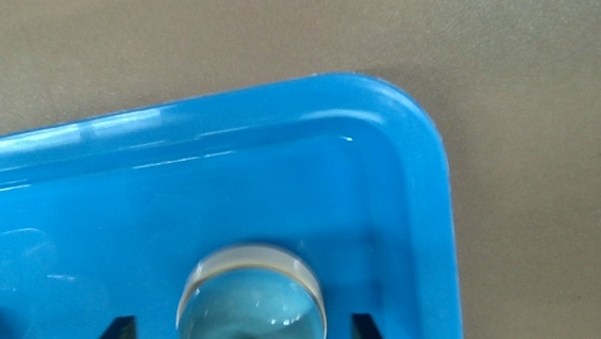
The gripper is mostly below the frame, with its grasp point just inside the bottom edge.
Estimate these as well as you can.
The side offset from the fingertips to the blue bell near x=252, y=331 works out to 0.4 cm right.
